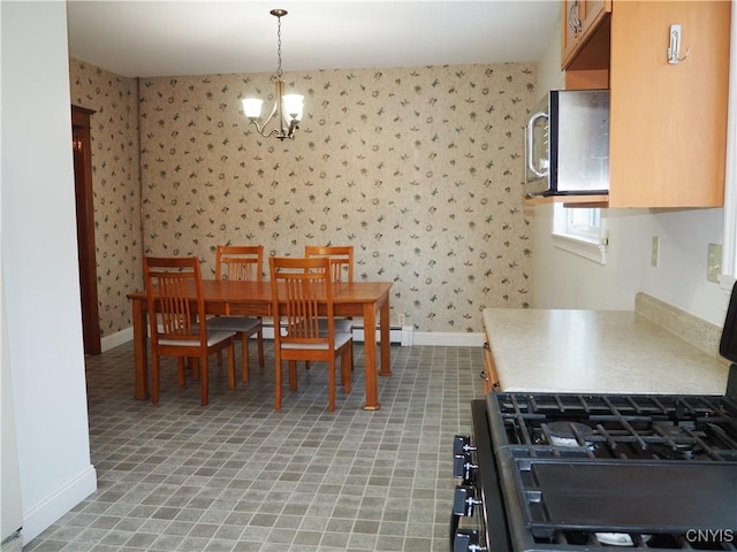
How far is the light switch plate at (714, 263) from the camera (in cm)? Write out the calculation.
Edges: (715, 243), (713, 283)
Physical span ≈ 11.9 cm
Apparent span = √((715 - 713)² + (283 - 243)²) = 40 px
Focal length ≈ 630 px
Depth = focal length × physical span / apparent span = 630 × 11.9 / 40 = 187.4 cm
